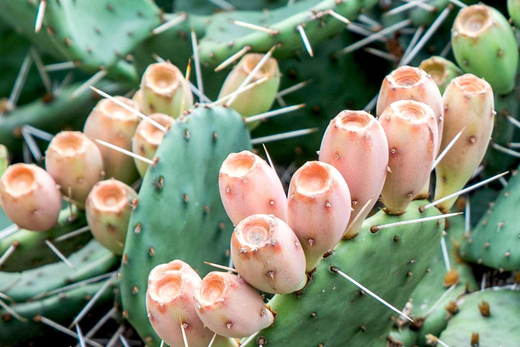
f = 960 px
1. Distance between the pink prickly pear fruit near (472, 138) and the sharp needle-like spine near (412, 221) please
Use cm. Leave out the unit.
4.9
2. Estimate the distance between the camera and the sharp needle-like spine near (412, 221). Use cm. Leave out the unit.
42.8
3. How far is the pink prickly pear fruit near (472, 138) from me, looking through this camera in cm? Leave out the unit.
43.8
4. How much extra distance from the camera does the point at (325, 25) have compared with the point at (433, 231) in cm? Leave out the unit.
12.2
